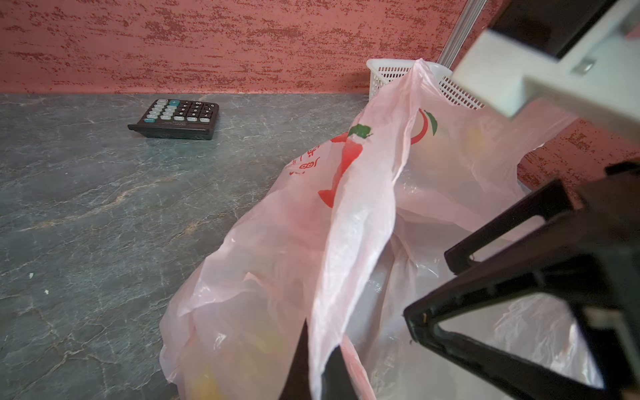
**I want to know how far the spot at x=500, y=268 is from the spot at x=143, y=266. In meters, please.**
0.339 meters

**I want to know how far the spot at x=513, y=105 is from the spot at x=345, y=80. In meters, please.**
0.636 meters

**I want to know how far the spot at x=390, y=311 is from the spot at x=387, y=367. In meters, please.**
0.057 meters

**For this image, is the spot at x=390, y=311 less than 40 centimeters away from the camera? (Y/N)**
Y

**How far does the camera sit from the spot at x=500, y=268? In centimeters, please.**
7.6 centimeters

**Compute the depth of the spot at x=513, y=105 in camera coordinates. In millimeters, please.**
91 millimeters

